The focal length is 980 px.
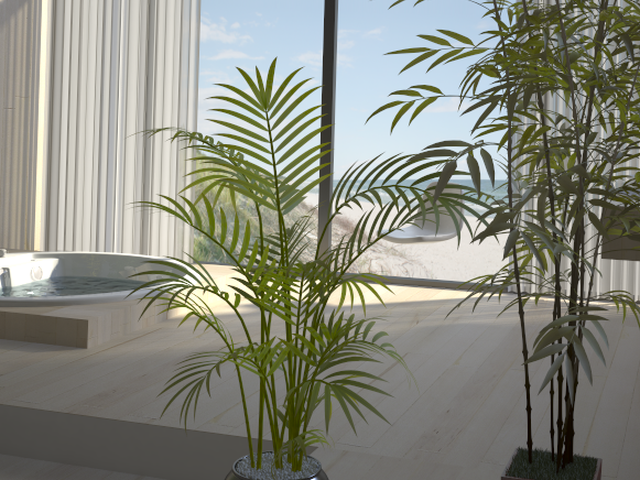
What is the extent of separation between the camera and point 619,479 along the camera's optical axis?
9.59 feet

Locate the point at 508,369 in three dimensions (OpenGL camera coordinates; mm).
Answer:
(793, -539, -4157)

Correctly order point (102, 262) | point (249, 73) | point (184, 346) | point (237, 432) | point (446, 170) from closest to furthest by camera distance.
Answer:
point (446, 170) → point (237, 432) → point (184, 346) → point (102, 262) → point (249, 73)

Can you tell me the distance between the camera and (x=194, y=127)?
649 centimetres

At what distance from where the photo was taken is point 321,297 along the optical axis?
230cm

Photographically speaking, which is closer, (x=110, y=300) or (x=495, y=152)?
(x=110, y=300)

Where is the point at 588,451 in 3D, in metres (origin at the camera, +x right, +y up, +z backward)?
(0.85, -0.67, -3.16)

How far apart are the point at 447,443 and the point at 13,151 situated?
14.4ft

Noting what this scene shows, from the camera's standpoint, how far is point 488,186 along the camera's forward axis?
1616 centimetres

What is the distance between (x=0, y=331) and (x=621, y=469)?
9.29 feet

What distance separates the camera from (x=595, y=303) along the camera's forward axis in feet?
18.6

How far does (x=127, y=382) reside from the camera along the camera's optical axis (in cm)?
390

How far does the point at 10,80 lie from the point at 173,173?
4.07 feet

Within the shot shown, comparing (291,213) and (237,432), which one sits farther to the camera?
(291,213)

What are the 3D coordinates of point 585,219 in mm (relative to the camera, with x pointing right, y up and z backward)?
(1535, 114, -5589)

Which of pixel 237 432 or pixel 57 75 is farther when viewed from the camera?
pixel 57 75

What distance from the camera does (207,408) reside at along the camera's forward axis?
11.7 ft

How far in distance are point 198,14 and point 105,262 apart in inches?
67.2

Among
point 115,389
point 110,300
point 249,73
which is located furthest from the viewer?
point 249,73

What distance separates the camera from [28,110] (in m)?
6.73

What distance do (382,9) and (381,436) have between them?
13561 millimetres

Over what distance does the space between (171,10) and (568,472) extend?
4946 mm

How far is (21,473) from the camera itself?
3.43 meters
